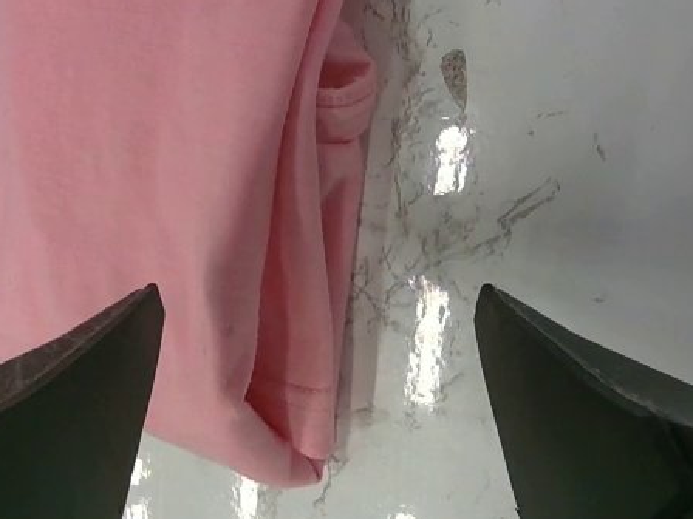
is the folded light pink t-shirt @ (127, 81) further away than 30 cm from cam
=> no
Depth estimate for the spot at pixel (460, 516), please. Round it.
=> 19 cm
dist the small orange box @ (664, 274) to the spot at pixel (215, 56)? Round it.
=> This image doesn't seem to have a small orange box in it.
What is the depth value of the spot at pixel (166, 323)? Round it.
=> 18 cm
